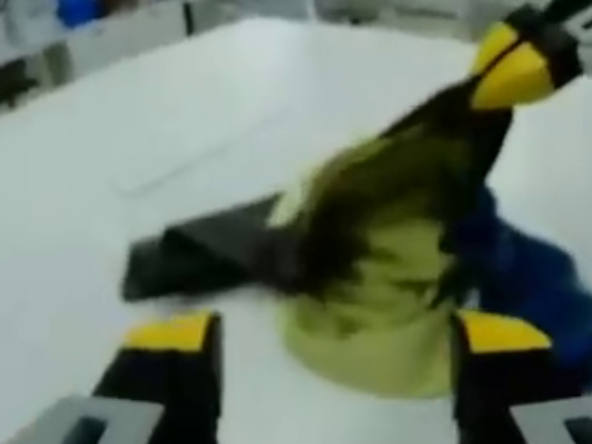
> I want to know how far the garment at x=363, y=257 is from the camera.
23.6cm
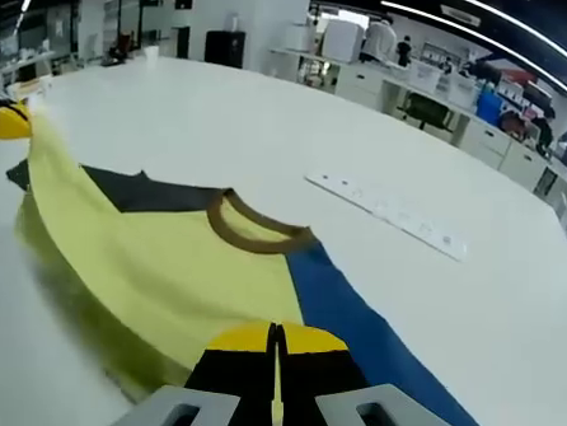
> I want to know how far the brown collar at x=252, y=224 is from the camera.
33.2cm
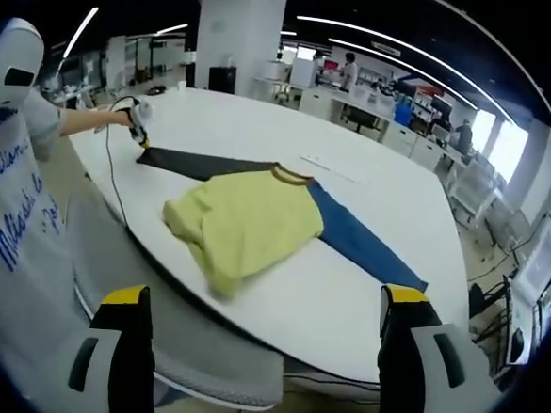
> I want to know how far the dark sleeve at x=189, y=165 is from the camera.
57.1cm
